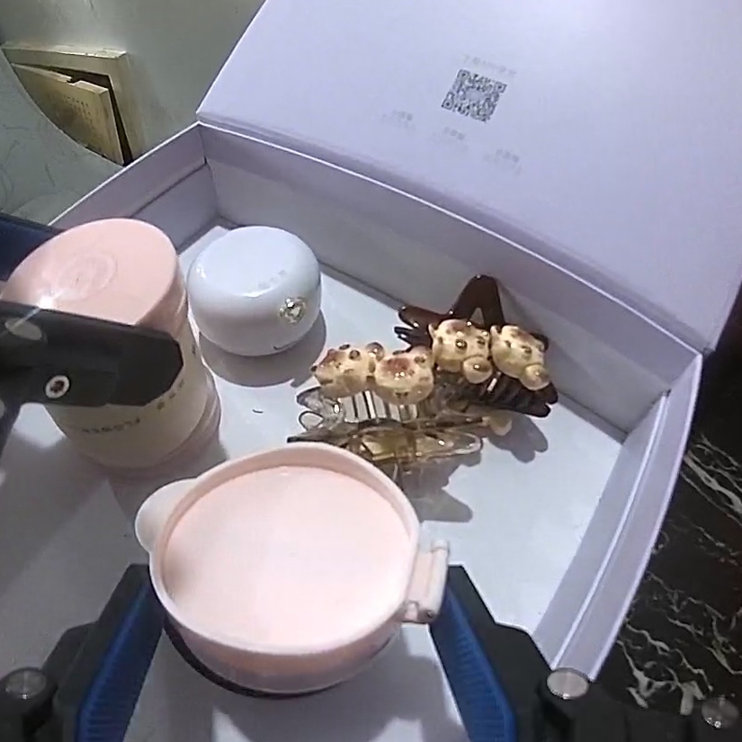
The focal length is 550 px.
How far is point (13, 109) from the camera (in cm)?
61.1
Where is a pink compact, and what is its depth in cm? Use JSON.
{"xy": [290, 573], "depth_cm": 11.6}
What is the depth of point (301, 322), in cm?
19.7
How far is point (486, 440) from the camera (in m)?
0.193
